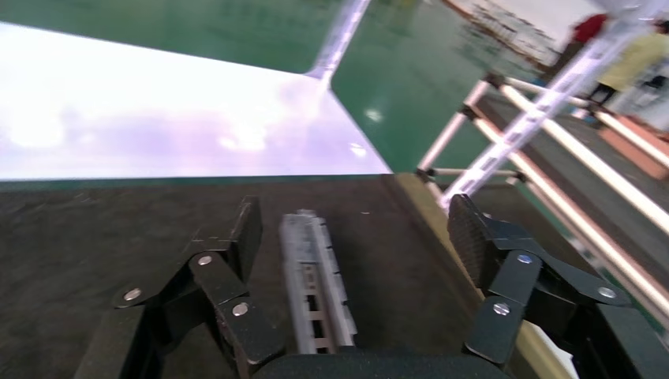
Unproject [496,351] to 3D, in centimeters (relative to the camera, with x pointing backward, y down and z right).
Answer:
(-7.5, 3.5, 3.5)

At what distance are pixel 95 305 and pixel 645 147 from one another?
1.539 metres

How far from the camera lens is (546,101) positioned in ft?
1.439

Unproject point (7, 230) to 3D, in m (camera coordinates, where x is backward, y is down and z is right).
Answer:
(-0.208, 0.023, -0.200)

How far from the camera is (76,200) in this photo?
0.236m

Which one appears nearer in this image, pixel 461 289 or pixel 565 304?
pixel 565 304

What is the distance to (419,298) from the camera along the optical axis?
322 mm

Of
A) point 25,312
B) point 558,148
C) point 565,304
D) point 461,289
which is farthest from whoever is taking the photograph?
point 558,148

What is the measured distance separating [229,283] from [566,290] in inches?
3.84

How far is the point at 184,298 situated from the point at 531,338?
336 mm

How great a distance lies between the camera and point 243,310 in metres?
0.087

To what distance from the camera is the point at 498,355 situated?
0.074 metres

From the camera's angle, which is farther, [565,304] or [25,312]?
[25,312]

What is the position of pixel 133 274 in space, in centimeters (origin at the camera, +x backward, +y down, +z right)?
(-22.5, 5.3, -13.3)

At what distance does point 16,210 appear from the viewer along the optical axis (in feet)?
0.707

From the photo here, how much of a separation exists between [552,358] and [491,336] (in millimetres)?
305

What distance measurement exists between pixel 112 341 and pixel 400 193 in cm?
35.3

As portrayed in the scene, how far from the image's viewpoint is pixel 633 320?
0.278ft

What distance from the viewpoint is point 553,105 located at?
430 mm

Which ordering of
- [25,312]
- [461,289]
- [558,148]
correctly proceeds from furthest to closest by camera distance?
1. [558,148]
2. [461,289]
3. [25,312]

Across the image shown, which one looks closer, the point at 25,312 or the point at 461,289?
the point at 25,312

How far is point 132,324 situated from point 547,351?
1.161 ft

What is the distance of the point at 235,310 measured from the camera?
0.284 ft
